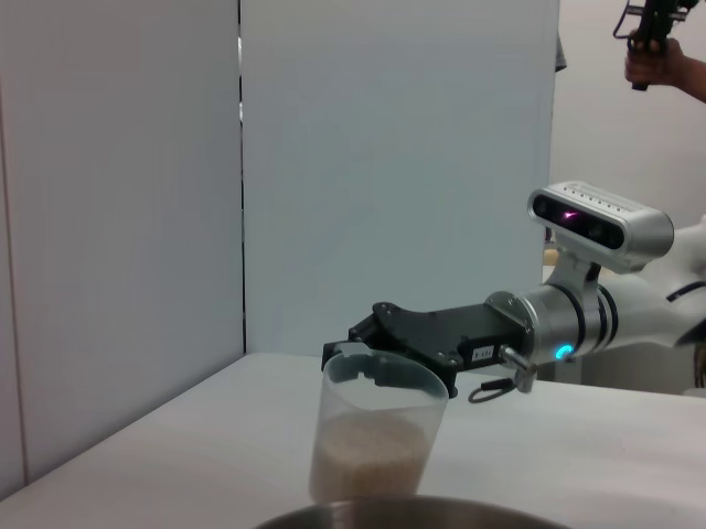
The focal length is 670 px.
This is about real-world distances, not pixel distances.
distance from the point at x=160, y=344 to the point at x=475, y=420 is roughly 35.4 cm
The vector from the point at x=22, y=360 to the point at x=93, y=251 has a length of 12.1 cm.
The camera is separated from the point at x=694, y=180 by 247.5 cm.
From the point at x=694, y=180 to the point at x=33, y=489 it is 250.1 cm.
